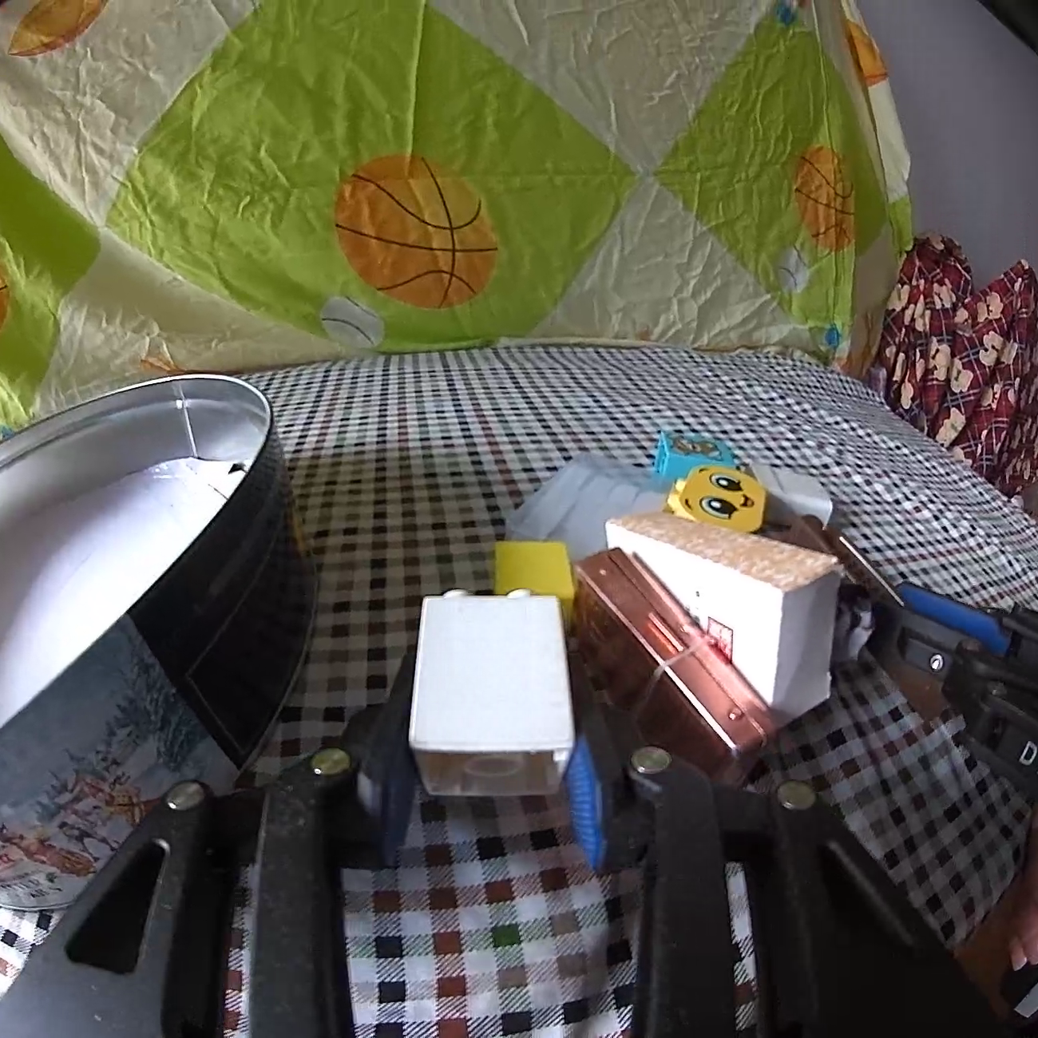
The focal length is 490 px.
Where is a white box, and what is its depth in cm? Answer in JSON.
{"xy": [493, 726], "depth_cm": 8.9}
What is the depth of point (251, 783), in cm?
11.7
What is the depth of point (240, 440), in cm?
22.9
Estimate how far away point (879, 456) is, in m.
0.34
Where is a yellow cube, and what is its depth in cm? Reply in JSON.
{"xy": [537, 567], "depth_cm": 15.7}
